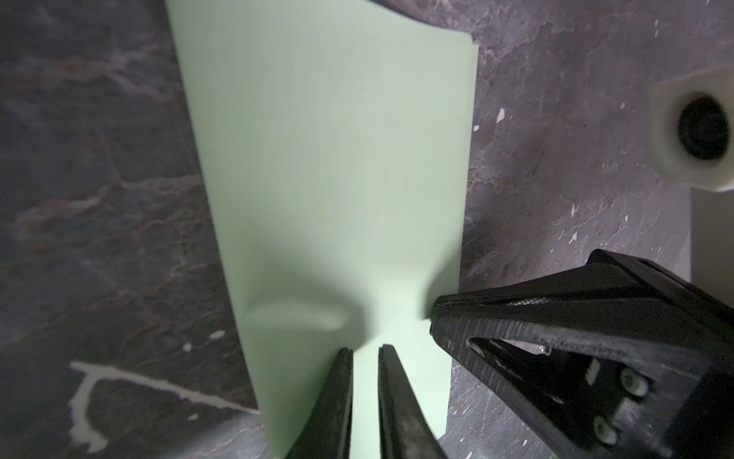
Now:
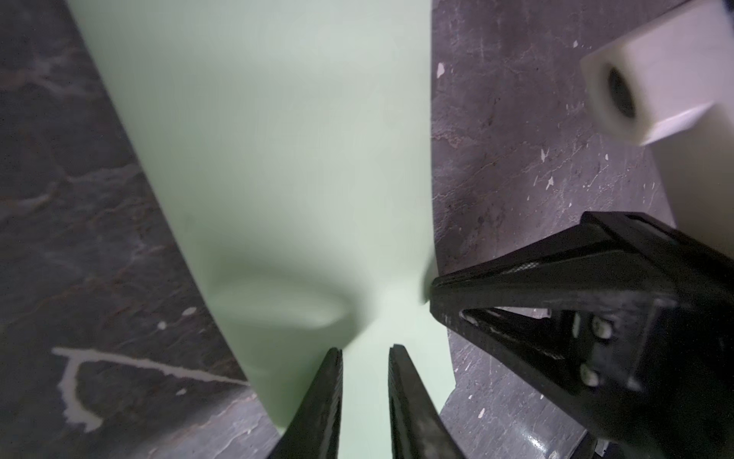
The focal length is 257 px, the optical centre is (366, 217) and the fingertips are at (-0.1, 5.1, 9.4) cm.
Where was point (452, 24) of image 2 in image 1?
[521, 71]
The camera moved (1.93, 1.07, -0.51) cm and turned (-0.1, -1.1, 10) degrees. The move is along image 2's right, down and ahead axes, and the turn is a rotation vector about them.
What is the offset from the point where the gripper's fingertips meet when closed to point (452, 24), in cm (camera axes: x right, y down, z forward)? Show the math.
Same point in image 1: (521, 71)
Lens distortion: small
Corrected for the turn = (521, 71) rotated by (0.1, 1.1, -10) degrees = (500, 43)
Shift in x = 500 − 452 = 48 px
Pixels from centre = 500 − 366 = 134 px
Depth = (focal length × move right − pixels from centre × move ahead) ÷ shift = (257 × 1.93 − 134 × (-0.51)) ÷ 48 = (496.01 − (-68.34)) ÷ 48 = 564.35 ÷ 48 = 11.8 cm
Right of the camera ≈ 4.0 cm
Down from the camera ≈ -8.3 cm
From the fingertips = (right, down, depth) − fingertips = (4.0, -8.3, 11.8) − (-0.1, 5.1, 9.4) = (4.1, -13.4, 2.4) cm
Between the fingers? no
